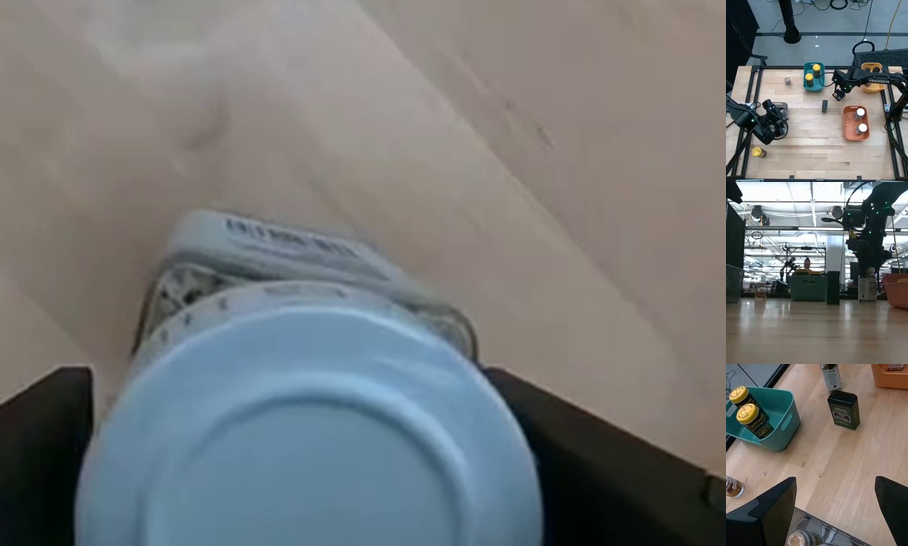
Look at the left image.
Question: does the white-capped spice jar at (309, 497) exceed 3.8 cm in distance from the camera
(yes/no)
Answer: Yes

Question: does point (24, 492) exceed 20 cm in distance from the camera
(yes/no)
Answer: No

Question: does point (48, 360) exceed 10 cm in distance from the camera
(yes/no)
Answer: Yes

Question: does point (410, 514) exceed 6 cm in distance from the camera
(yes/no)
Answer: Yes

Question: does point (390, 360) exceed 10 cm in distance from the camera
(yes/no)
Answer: No

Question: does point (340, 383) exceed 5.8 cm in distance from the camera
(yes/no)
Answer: Yes

